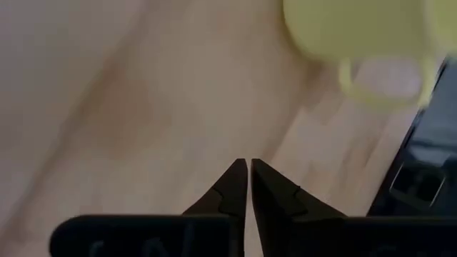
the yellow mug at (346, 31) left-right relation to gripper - Right
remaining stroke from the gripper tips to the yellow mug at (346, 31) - 5.4 centimeters
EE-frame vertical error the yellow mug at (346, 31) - Up by 6.5 centimeters
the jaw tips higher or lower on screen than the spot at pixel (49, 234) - Higher
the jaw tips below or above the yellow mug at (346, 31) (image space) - Below
